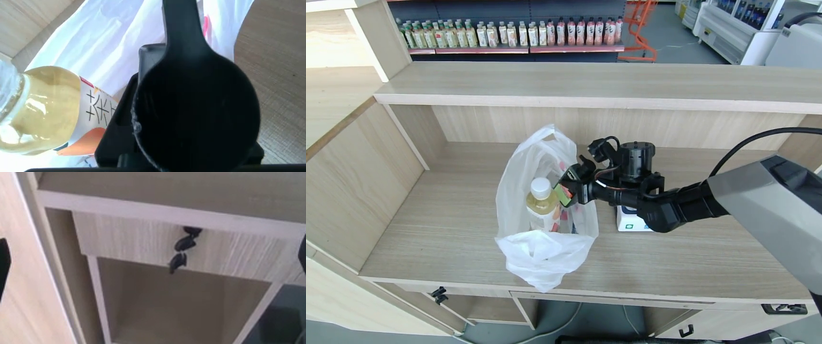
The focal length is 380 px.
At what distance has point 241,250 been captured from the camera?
46.2cm

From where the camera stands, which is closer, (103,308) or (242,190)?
(242,190)

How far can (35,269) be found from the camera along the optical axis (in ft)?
1.681

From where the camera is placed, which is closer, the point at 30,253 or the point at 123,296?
the point at 30,253

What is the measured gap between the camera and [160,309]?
0.940m

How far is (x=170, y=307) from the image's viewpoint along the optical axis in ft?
3.096

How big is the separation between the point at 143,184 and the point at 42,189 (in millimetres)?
110

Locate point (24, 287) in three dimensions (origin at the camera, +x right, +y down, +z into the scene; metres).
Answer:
(-0.201, 0.045, 0.562)

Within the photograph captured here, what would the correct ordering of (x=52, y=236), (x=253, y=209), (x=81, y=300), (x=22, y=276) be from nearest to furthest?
(x=253, y=209)
(x=52, y=236)
(x=22, y=276)
(x=81, y=300)

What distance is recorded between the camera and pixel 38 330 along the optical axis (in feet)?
2.346

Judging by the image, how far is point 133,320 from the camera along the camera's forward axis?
3.018 feet

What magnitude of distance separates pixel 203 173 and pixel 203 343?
22.59 inches

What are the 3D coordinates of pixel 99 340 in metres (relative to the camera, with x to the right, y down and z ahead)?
(-0.136, 0.209, 0.921)

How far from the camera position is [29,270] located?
0.517m

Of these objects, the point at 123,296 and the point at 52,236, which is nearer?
the point at 52,236

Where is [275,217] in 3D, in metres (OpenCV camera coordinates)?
(0.121, -0.040, 0.387)

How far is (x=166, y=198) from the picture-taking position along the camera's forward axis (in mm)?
392

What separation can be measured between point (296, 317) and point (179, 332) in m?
0.361

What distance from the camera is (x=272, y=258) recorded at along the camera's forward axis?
0.466m

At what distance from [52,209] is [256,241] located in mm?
243

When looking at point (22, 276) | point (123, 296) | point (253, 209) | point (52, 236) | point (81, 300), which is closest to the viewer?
point (253, 209)

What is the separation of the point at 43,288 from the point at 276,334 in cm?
70.2

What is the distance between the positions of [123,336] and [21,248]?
482mm
